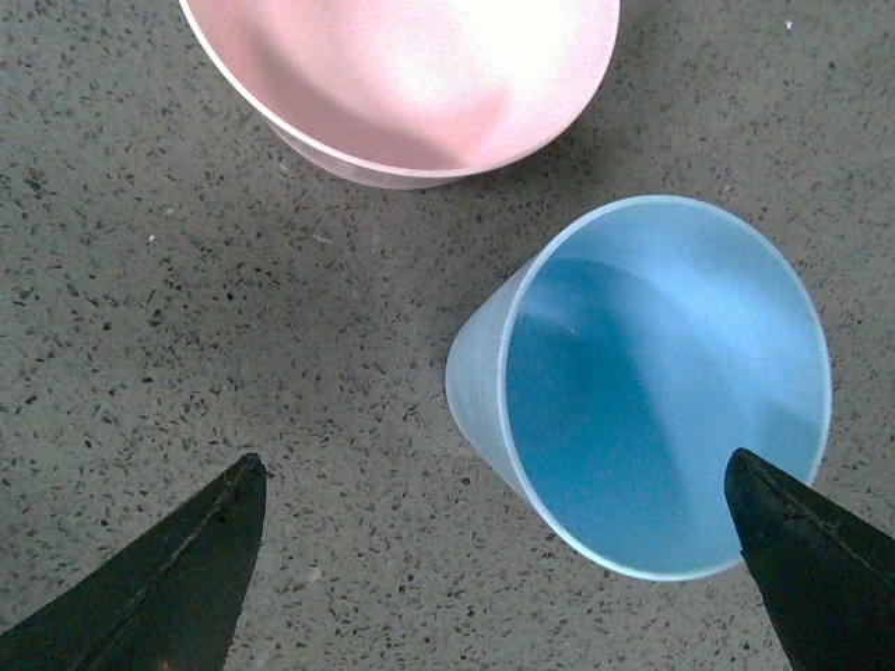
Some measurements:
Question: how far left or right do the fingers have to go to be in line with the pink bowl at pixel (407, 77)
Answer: left: 0.022 meters

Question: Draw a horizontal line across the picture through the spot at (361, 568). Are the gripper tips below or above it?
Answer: above

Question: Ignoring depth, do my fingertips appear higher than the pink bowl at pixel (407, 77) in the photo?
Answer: no

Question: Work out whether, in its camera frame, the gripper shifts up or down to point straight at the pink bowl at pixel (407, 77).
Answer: up

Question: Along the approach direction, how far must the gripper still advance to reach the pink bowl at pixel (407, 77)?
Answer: ~0.128 meters

